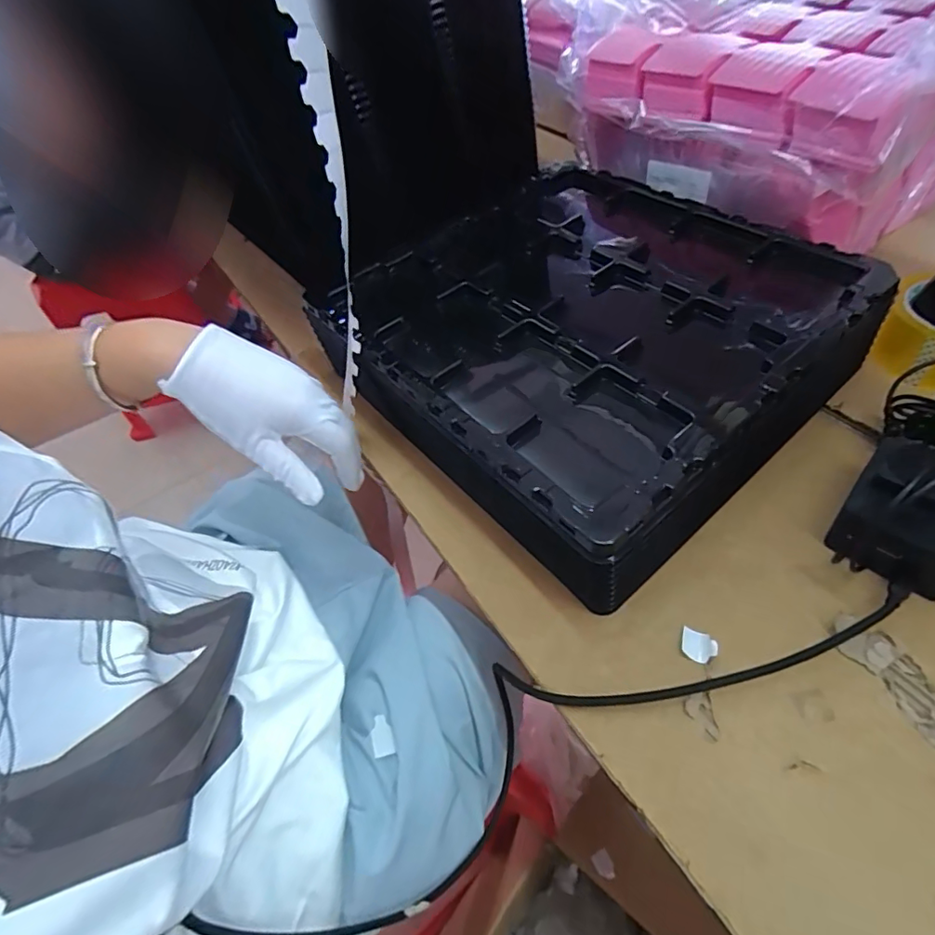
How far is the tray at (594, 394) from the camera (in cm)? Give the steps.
Edges: (563, 586), (886, 264)
Actual size ≈ 40.8 cm
Size in pixels = √((886 − 563)² + (586 − 264)²) = 456 px
Focal length ≈ 520 px
Distance = focal length × actual size ÷ size in pixels = 520 × 40.8 ÷ 456 = 46.5 cm
